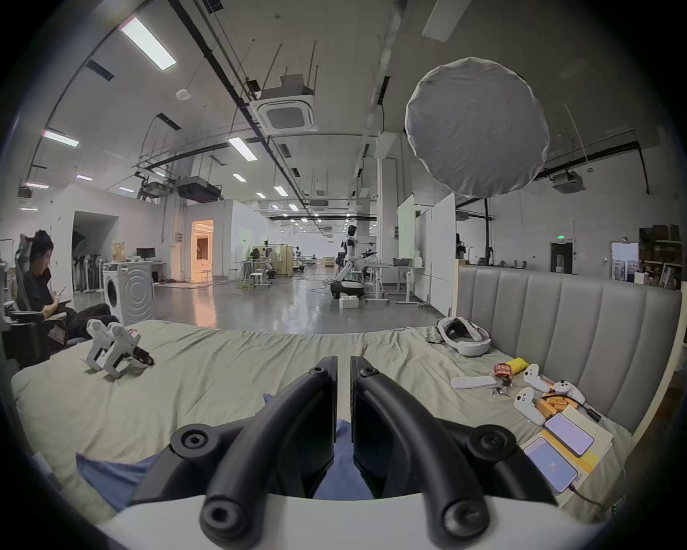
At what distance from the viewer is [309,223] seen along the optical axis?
22.986 feet

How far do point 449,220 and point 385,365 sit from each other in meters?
2.52

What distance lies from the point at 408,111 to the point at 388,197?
5.17m

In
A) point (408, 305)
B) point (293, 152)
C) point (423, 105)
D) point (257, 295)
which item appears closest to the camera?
point (423, 105)

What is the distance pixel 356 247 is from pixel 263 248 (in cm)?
381.4

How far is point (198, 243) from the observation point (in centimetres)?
625.8

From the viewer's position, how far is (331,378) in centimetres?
8.6

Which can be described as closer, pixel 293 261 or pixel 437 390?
pixel 437 390

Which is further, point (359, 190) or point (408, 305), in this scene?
point (359, 190)

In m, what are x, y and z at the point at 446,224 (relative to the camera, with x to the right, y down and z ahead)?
(1.483, -0.735, 2.656)

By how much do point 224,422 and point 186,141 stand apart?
6666 mm

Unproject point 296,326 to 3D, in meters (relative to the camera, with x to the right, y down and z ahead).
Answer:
(-0.630, 0.675, 2.631)

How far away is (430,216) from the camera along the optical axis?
10.853 feet

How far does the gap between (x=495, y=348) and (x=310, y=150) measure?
7.10 metres

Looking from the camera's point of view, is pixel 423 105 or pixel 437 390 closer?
pixel 437 390

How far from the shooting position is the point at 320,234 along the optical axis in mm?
6989

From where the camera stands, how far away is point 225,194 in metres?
6.36

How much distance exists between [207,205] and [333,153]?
4822mm

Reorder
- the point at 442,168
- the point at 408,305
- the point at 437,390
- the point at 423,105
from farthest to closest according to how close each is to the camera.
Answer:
1. the point at 408,305
2. the point at 442,168
3. the point at 423,105
4. the point at 437,390

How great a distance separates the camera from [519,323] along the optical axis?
1.858 ft

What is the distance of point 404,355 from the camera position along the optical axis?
2.452 ft

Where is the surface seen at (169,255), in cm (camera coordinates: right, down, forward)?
(-582.7, -68.5, 519.5)

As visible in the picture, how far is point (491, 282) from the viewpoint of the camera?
747 millimetres
